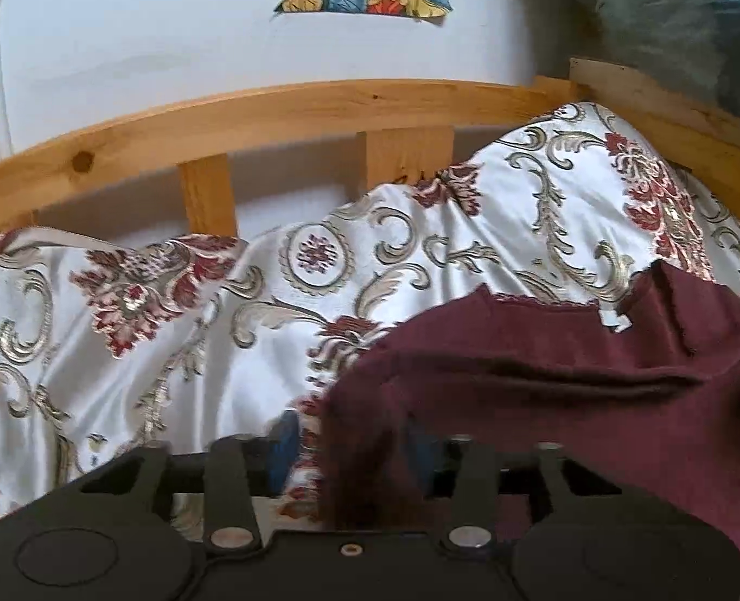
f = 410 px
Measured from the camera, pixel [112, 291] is 261 mm away.
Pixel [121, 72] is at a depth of 296 mm.
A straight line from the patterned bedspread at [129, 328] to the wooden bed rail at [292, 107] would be 241 mm long.
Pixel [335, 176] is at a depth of 421 mm.
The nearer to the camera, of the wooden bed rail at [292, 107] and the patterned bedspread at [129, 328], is the patterned bedspread.
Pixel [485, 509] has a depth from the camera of 66 mm.
